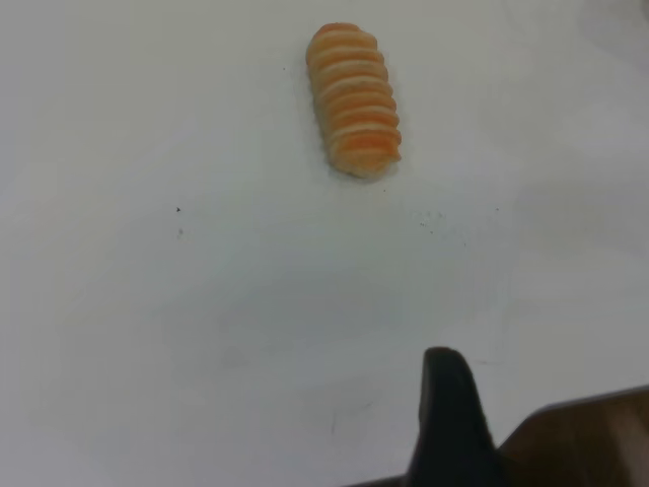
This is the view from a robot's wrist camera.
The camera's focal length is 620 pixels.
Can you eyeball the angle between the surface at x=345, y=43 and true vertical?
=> about 82 degrees
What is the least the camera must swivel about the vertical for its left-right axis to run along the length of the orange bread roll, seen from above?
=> about 81 degrees
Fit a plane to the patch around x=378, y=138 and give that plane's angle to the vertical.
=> about 67 degrees
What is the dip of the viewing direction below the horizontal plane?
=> about 63 degrees
